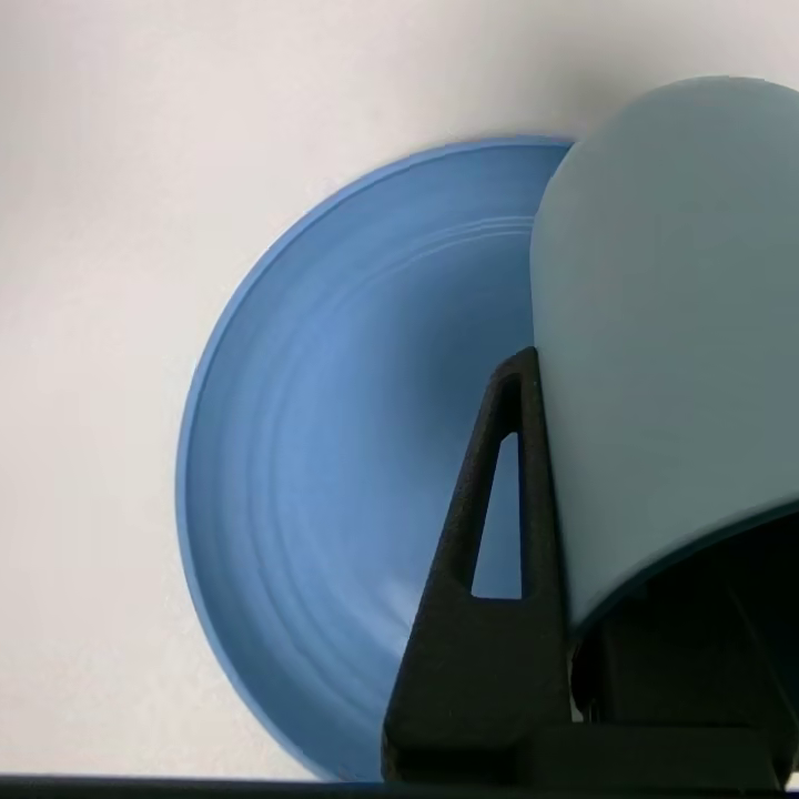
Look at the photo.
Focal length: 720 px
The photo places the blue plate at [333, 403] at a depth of 22.8 centimeters.
